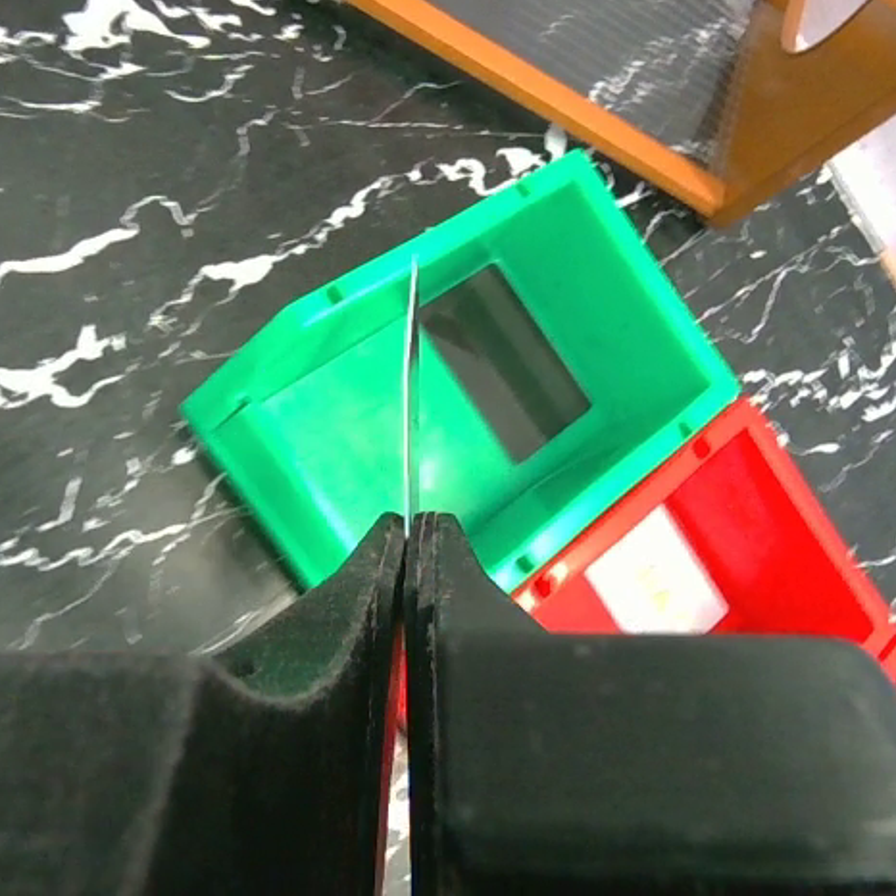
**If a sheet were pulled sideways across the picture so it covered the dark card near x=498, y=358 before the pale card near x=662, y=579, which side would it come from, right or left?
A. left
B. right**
A.

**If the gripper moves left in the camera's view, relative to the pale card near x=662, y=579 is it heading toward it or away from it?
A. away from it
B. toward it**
A.

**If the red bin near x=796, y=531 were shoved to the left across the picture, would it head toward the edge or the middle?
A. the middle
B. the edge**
A.

